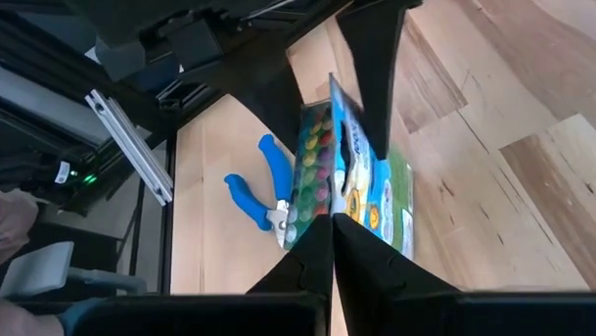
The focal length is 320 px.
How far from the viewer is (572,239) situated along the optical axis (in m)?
0.154

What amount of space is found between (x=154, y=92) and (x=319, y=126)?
34.3cm

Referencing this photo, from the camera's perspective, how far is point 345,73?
0.290 meters

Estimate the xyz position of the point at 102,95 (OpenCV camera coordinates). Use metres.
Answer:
(-0.222, -0.082, 0.363)

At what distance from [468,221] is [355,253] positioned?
0.141 m

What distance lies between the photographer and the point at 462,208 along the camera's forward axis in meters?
0.189

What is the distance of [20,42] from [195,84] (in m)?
0.174

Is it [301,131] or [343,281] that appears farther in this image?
[301,131]

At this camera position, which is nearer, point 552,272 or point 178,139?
point 552,272

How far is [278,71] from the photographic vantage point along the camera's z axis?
15.9 centimetres

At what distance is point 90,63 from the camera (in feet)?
1.139

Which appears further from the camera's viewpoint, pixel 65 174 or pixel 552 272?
pixel 65 174

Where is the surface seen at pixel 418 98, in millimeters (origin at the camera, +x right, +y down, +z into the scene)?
(91, -52, 237)

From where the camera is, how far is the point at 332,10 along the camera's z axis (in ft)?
1.086

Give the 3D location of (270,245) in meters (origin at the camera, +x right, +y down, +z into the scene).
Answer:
(-0.023, 0.065, 0.265)

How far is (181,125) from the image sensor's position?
42.8 centimetres

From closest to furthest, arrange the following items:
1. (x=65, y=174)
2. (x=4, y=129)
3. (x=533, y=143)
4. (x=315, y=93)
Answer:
(x=533, y=143) → (x=315, y=93) → (x=65, y=174) → (x=4, y=129)

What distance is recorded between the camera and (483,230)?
0.584 feet

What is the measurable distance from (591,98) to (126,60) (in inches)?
9.49

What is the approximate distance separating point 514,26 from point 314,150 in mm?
186

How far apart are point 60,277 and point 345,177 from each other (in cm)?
79.1

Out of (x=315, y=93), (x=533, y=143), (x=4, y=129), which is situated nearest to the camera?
(x=533, y=143)

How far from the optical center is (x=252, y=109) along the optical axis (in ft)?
0.503
